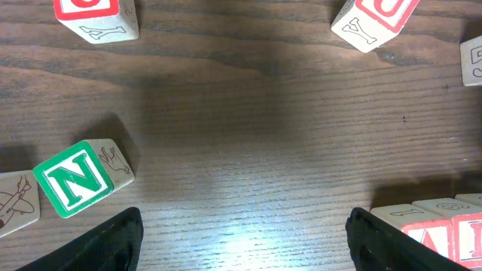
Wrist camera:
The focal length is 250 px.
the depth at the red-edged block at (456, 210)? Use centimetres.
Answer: 14.5 centimetres, roughly.
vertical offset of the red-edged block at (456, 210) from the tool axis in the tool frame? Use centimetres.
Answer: Move the gripper 3.1 centimetres down.
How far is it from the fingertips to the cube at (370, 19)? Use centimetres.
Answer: 12.6 centimetres.
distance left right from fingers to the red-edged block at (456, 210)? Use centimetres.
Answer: Close to 12.9 centimetres right.
